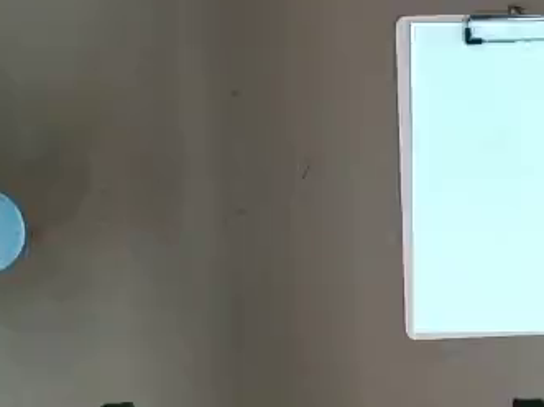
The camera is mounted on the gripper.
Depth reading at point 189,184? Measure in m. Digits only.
0.623
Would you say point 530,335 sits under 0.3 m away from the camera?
No
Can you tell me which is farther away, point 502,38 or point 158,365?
point 158,365
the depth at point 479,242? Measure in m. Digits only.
0.590
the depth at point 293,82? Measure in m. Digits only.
0.596
